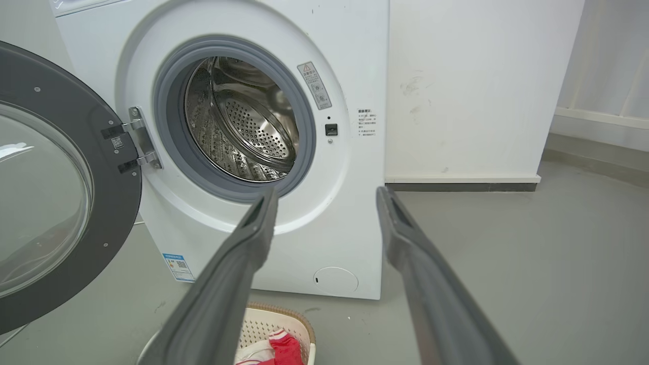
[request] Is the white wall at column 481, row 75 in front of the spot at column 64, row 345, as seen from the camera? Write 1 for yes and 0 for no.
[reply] 0
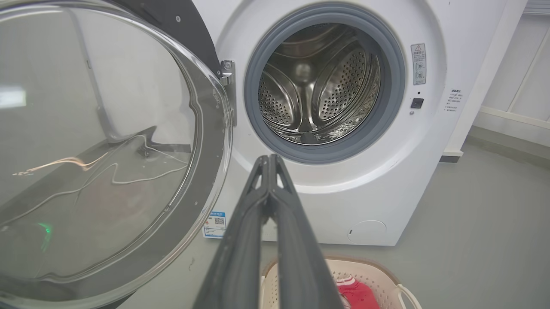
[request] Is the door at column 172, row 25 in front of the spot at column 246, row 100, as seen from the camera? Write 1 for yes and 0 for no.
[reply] 1
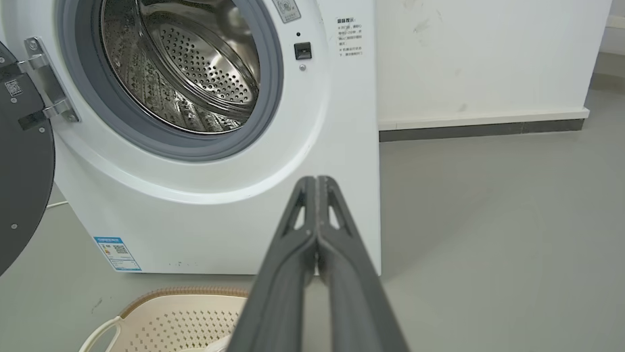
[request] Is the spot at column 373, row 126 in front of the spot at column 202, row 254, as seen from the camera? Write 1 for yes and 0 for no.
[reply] 1
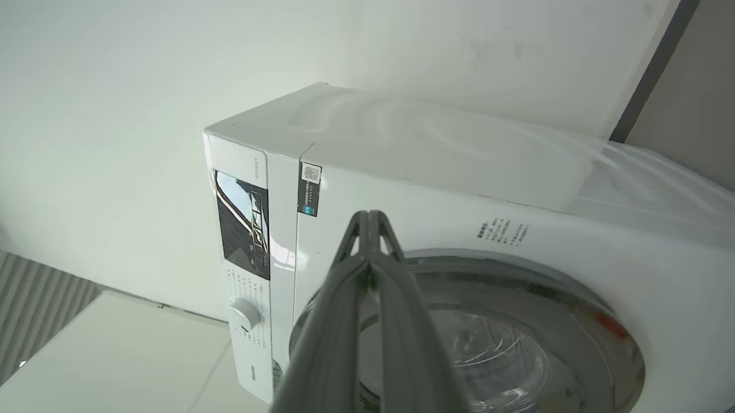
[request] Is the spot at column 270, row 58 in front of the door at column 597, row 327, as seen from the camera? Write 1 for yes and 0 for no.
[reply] 0
